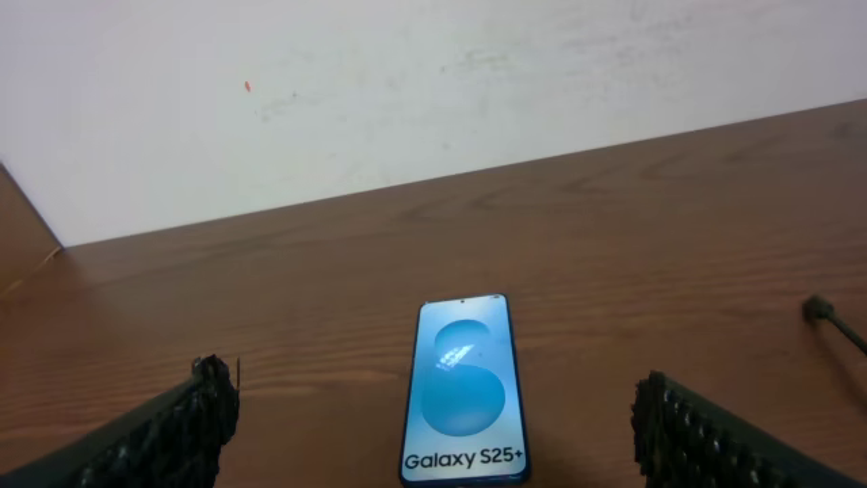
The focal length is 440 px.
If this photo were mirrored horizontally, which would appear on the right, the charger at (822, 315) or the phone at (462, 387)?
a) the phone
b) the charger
a
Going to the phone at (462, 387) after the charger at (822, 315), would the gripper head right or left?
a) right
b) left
b
